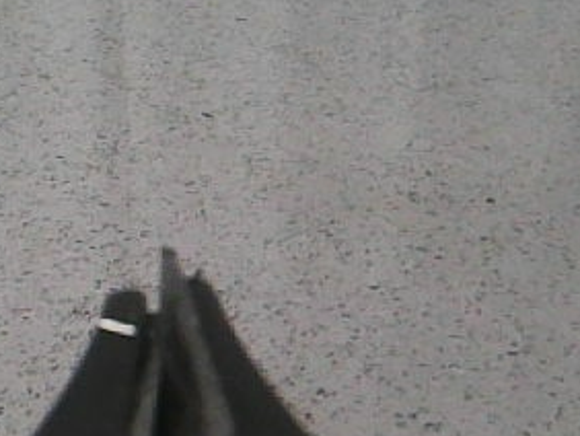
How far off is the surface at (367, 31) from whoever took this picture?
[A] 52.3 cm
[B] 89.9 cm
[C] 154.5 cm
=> A
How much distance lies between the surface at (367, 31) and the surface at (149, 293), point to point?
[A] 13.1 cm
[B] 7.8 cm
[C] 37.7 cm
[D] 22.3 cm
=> D
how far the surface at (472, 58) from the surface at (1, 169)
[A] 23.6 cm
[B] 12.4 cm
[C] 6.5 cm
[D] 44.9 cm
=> A
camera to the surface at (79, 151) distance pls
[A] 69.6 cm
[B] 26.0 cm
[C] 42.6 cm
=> C
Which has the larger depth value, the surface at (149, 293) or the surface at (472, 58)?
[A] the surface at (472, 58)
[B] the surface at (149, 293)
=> A
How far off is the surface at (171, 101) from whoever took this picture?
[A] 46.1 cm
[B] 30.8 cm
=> A
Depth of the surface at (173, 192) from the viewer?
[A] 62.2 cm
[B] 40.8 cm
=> B
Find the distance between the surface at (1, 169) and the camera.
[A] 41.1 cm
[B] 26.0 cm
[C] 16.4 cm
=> A
